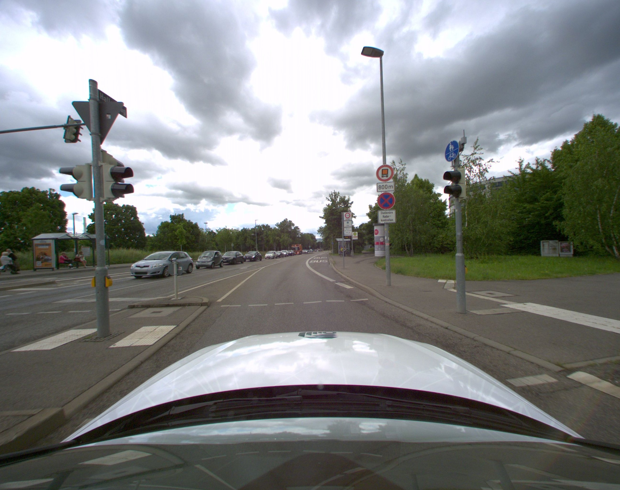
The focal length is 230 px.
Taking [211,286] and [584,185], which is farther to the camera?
[584,185]

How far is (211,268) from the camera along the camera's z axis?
20.1m

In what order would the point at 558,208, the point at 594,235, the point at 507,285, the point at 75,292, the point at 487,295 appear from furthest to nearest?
1. the point at 558,208
2. the point at 594,235
3. the point at 75,292
4. the point at 507,285
5. the point at 487,295

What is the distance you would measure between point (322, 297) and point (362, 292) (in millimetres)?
1535

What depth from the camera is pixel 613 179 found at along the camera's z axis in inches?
502

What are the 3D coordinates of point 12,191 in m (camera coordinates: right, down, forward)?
(-35.22, -6.00, 27.09)

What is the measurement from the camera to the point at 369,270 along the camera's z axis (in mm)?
14269

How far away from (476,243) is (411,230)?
808 centimetres

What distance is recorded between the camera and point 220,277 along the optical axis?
13144 mm

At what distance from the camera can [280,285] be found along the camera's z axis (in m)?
9.72

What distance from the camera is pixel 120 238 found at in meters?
34.6

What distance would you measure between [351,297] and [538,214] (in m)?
25.7

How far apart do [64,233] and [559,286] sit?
148 feet

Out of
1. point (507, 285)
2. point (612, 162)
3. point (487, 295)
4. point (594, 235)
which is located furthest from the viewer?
point (594, 235)

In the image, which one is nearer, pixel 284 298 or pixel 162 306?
pixel 162 306

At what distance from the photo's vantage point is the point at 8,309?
6758 millimetres

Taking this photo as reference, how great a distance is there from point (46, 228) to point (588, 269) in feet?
145

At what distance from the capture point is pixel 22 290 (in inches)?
387

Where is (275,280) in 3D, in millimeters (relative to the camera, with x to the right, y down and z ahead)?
(-1911, 1801, 11484)

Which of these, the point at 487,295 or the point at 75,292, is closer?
the point at 487,295

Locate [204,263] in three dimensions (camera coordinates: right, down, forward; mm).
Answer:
(-9423, 1665, 19853)

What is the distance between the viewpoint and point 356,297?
7054mm

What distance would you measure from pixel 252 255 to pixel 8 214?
2769 centimetres
